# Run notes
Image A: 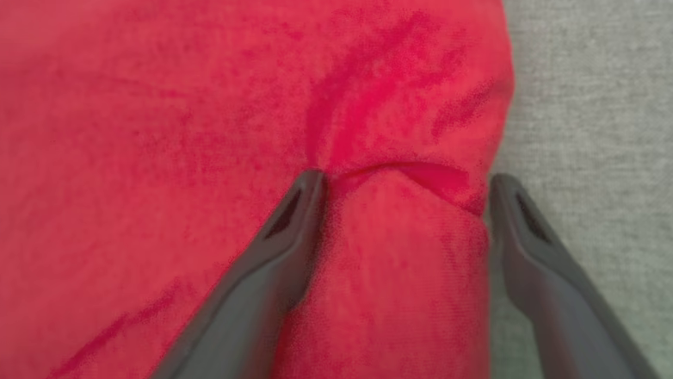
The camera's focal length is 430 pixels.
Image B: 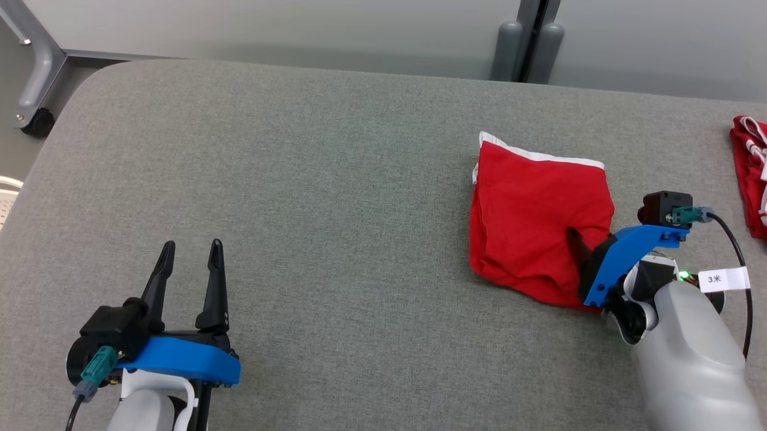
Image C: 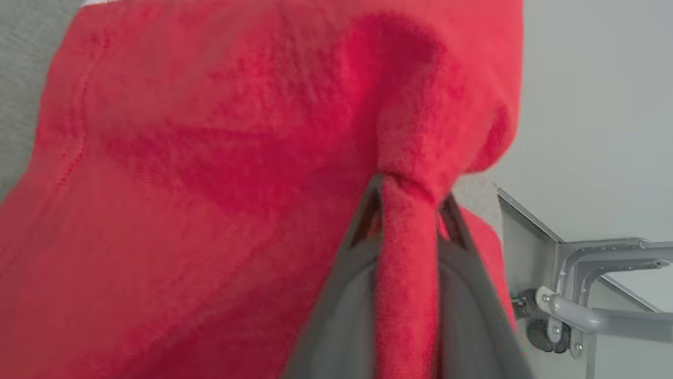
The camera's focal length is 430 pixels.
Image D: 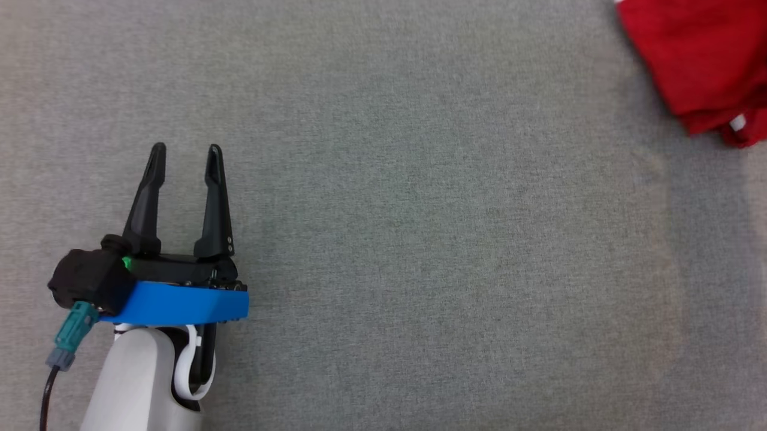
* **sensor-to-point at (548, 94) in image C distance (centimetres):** 51.4
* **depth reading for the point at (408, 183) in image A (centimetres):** 9.0
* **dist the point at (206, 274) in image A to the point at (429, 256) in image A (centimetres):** 5.3
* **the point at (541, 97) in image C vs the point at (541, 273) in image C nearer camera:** point at (541, 97) in image C
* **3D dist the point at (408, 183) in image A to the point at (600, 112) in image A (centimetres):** 5.1
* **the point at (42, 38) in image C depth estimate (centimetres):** 17.6
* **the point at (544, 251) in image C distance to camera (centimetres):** 82.8
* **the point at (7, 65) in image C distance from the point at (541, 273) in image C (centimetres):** 87.6
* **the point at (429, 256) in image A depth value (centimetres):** 8.3
